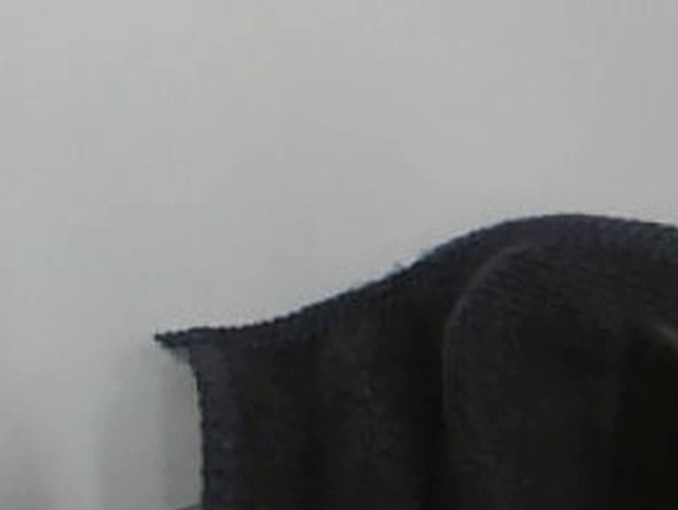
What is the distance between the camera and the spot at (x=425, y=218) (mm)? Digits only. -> 228
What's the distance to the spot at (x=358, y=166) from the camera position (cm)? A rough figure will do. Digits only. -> 24
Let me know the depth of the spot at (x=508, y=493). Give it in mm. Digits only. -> 193
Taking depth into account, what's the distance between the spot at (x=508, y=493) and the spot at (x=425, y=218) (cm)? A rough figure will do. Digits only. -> 5
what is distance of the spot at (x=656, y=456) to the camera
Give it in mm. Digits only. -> 117
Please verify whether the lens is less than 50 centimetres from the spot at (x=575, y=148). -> yes
